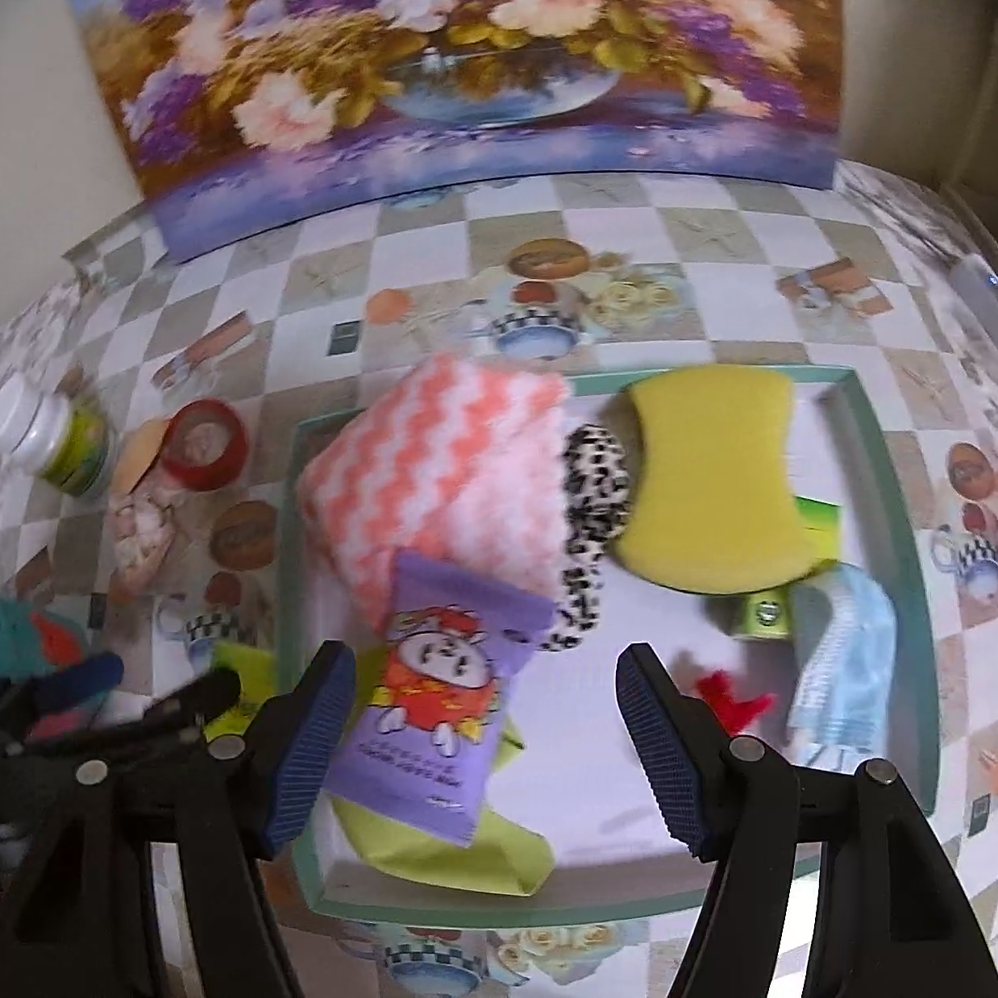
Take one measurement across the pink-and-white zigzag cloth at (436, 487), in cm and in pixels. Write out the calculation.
Actual size ≈ 10.0 cm
Edge pixels: (304, 512), (564, 465)
Apparent size = √((564 - 304)² + (512 - 465)²) = 264 px
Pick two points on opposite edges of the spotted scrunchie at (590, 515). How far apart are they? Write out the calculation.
Actual size ≈ 8.8 cm
Edge pixels: (577, 645), (602, 425)
Apparent size = √((602 - 577)² + (645 - 425)²) = 221 px
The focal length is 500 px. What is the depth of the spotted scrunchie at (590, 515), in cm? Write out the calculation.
Distance = focal length × actual size / apparent size = 500 × 8.8 / 221 = 19.9 cm
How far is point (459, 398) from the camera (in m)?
0.159
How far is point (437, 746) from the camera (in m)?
0.166
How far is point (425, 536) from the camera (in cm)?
19.2
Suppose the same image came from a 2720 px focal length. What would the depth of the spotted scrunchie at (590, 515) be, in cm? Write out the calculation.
Distance = focal length × actual size / apparent size = 2720 × 8.8 / 221 = 108.3 cm
